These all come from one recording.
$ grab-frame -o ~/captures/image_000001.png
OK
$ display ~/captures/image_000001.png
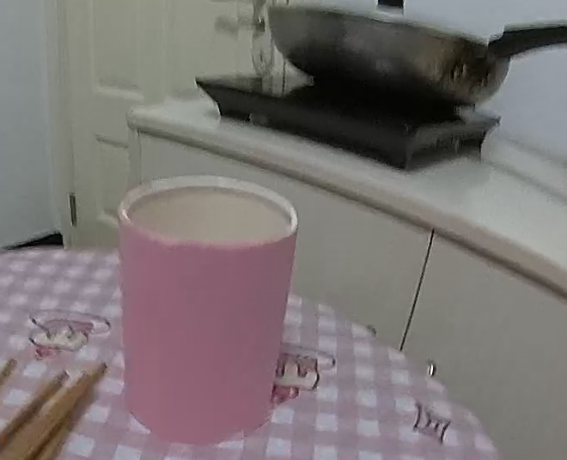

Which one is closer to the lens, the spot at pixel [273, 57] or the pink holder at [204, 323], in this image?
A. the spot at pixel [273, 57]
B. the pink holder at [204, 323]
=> B
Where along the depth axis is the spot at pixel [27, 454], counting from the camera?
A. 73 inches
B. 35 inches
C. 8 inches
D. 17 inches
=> C
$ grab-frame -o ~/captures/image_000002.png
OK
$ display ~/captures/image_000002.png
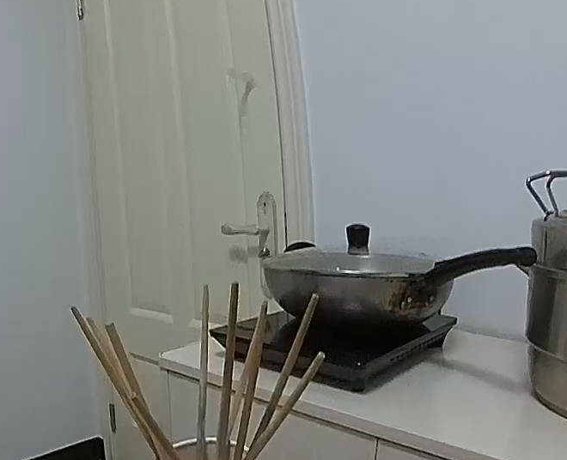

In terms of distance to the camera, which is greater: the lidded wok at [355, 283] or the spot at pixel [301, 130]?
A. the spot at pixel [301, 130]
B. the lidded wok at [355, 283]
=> A
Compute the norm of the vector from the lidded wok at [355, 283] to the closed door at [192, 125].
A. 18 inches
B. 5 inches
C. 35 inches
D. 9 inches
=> C
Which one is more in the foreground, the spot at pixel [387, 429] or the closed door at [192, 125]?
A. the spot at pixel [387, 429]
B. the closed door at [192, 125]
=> A
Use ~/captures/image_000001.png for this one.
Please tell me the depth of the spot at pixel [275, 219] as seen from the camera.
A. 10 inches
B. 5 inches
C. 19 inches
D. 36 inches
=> A
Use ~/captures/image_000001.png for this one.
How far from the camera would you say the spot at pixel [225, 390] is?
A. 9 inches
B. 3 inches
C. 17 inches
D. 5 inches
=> A
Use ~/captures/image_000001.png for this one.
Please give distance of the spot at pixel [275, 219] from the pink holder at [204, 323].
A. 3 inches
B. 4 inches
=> A
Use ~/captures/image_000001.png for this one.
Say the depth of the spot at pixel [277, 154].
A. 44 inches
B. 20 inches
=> B
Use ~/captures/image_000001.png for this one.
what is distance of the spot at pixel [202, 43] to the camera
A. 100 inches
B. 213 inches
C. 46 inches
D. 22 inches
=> C
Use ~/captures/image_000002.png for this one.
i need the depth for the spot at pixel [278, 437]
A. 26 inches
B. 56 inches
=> A
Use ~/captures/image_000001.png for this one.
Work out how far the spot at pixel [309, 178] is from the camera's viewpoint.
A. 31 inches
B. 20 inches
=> B
